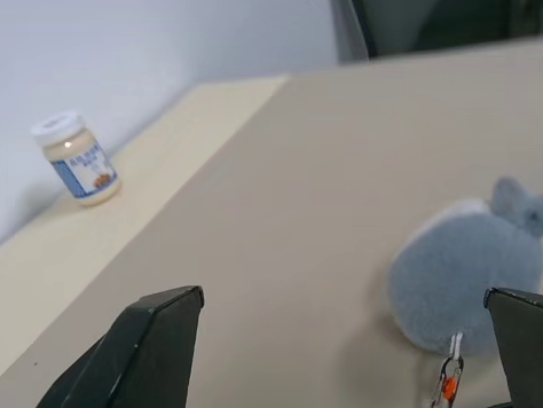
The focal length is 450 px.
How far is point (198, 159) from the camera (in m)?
0.55
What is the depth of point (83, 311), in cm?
37.6
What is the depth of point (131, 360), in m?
0.07
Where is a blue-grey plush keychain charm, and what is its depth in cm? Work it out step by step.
Position in the image: (480, 244)
Edges: (418, 345), (524, 188)
Size in the image = sqrt((524 - 418)**2 + (345 - 188)**2) = 189 px
Real size ~ 9.2 cm
Distance = focal length * real size / size in the image = 450 * 9.2 / 189 = 21.9 cm
